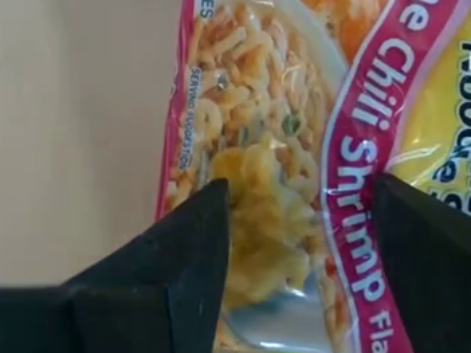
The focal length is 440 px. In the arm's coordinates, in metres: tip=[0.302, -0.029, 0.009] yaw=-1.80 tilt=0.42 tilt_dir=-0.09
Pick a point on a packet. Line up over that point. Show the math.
Packet: pixel (389, 18)
Going straight down, the gripper lands at: (301, 204)
Offset right in the image ~ 0.020 m
Offset up in the image ~ 0.044 m
Image right, in the arm's axes = (cos(yaw), sin(yaw)) = (cos(-1.80), sin(-1.80)) = (-0.227, -0.974)
Image up, in the arm's axes = (-sin(yaw), cos(yaw)) = (0.974, -0.227)
Move = offset right * image right + offset up * image up = 0.020 * (-0.227, -0.974) + 0.044 * (0.974, -0.227) = (0.038, -0.029) m
New position = tip + move = (0.302, -0.029) + (0.038, -0.029) = (0.340, -0.058) m
Distance to move = sqrt(0.038**2 + (-0.029)**2) = 0.048 m
Already lined up (within 0.02 m)? 0.048 >= 0.02, so no
